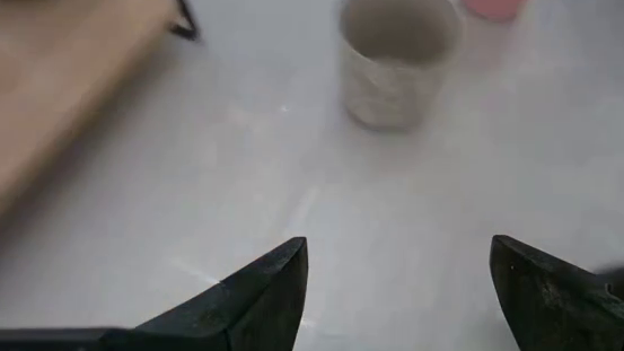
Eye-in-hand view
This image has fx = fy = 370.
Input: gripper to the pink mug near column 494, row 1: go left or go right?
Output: Right
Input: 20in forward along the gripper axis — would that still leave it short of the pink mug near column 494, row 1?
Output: No
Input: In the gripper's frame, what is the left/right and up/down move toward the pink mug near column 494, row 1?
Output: Right 5.2in and up 4.6in
